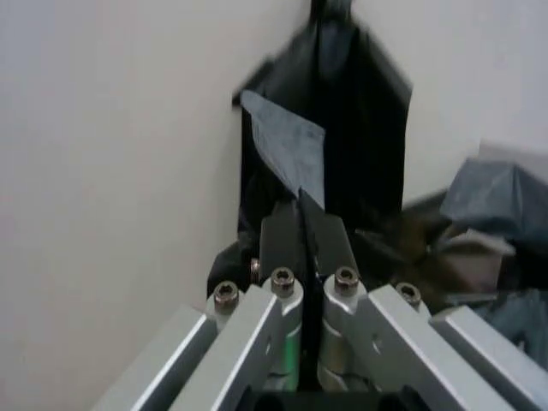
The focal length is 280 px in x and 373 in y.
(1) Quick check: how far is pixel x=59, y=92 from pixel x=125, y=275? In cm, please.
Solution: Roughly 22.3 centimetres.
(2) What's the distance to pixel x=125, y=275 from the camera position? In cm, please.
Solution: Roughly 45.6 centimetres.
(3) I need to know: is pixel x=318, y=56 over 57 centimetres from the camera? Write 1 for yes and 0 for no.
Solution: 0
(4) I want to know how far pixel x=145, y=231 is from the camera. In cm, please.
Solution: Roughly 45.0 centimetres.
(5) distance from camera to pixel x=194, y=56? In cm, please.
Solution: Roughly 41.7 centimetres.
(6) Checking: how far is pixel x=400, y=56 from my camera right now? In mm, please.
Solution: Roughly 525 millimetres.
